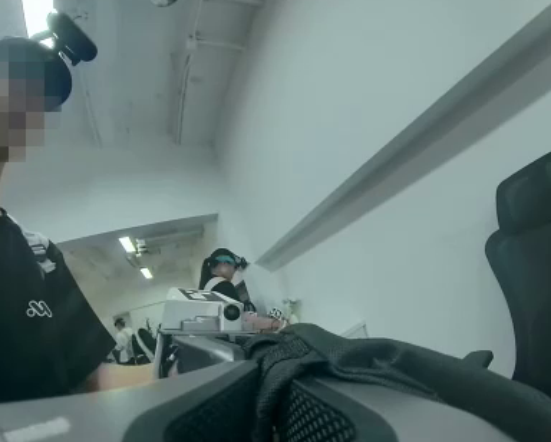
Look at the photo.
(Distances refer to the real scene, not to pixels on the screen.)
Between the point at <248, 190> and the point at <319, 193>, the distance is 0.9 m.
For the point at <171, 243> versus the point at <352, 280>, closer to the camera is the point at <352, 280>.
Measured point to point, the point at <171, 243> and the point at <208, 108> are 2.6 m apart.
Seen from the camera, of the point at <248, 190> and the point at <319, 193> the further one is the point at <248, 190>.
